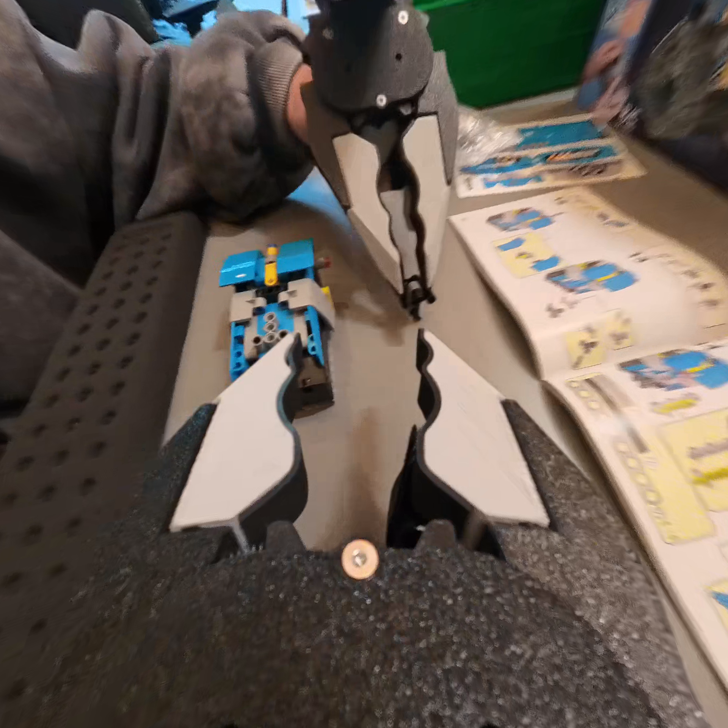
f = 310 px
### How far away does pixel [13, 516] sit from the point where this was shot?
0.172 m

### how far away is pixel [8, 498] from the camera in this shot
0.179 m

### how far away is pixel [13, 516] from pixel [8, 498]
0.015 m

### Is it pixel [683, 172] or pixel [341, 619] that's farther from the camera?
pixel [683, 172]

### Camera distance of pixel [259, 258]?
0.219 m

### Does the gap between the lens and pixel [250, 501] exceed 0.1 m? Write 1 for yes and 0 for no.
0

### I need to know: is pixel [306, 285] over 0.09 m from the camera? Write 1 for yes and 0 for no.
1

